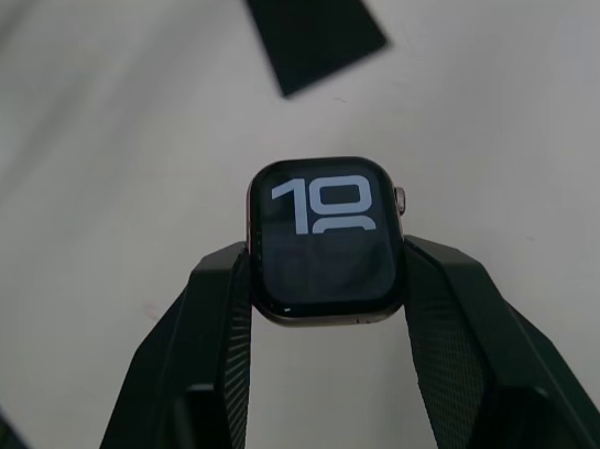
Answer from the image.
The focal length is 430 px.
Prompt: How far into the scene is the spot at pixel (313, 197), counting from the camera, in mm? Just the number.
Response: 98

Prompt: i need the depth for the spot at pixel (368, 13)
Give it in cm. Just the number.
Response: 20.1

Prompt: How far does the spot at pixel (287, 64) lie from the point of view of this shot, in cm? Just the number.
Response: 20.2

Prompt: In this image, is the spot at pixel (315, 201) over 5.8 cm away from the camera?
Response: Yes

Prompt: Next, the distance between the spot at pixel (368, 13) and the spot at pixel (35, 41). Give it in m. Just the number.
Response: 0.206

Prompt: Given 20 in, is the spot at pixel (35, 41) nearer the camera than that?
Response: Yes

